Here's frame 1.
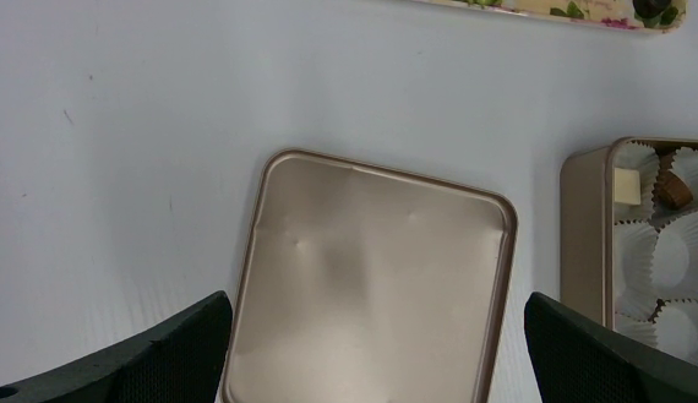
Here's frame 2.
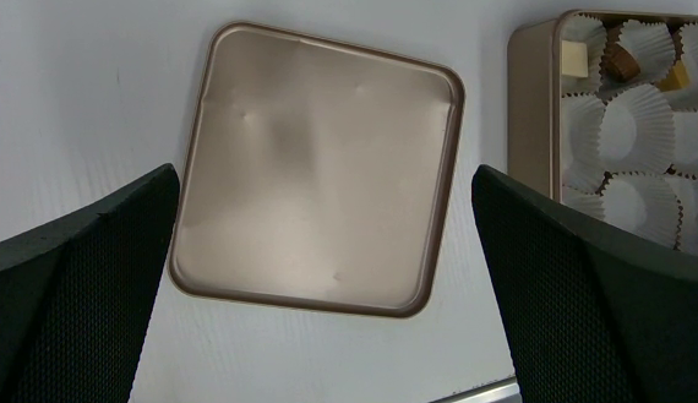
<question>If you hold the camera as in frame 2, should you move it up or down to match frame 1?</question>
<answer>up</answer>
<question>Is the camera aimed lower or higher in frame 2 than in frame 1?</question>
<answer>lower</answer>
